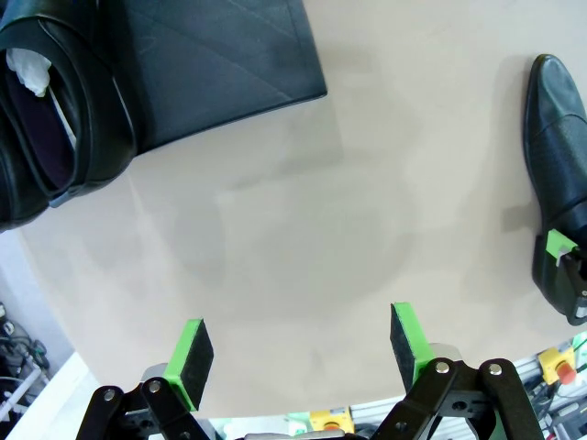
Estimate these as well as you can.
Prompt: whats closer to the camera the table near (449, 174) or the stand near (229, 63)
Response: the stand

Prompt: If I'm looking through this camera, how far away is the spot at (284, 225)? A rough figure will do.
Response: I'd say 13 inches.

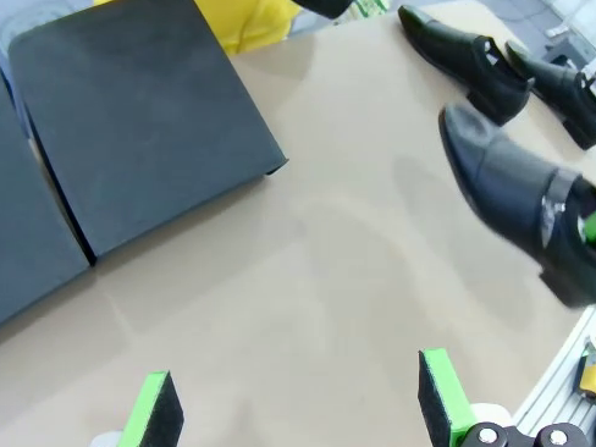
Prompt: whats closer to the camera the spot at (559, 269) or the spot at (406, 88)
Response: the spot at (559, 269)

Prompt: If I'm looking through this camera, how far away is the spot at (290, 185)? A rough figure will do.
Response: I'd say 20 inches.

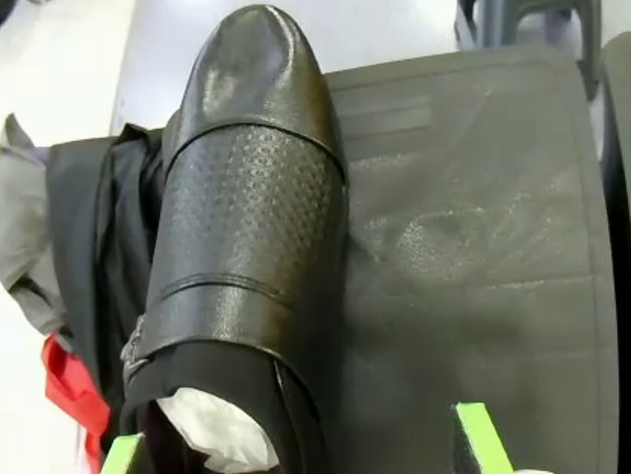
Prompt: whats closer to the camera the stand near (469, 280) or the shoe near (244, 252)
Response: the shoe

Prompt: If I'm looking through this camera, how far away is the spot at (103, 396)? A rough figure will do.
Response: I'd say 27 inches.

